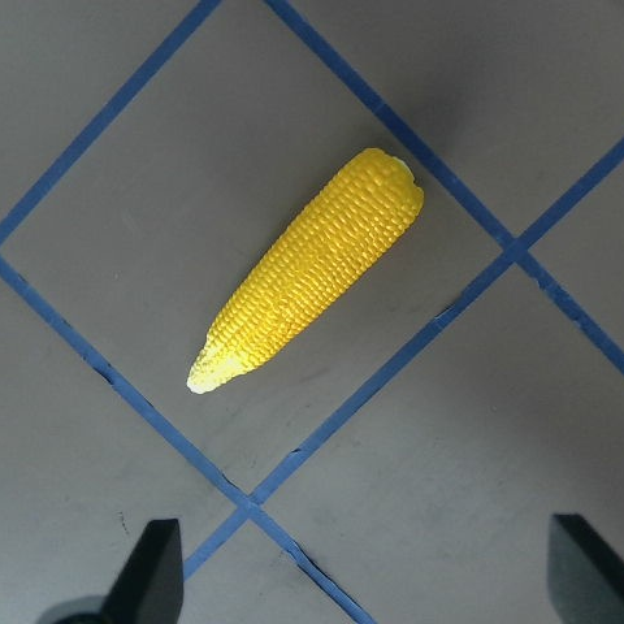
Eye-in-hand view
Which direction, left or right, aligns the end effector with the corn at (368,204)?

The corn at (368,204)? right.

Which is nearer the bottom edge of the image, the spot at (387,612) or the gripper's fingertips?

The spot at (387,612) is closer to the bottom edge than the gripper's fingertips.

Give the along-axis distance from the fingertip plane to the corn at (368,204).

It's 7.0 in.

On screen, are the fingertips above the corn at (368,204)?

No.

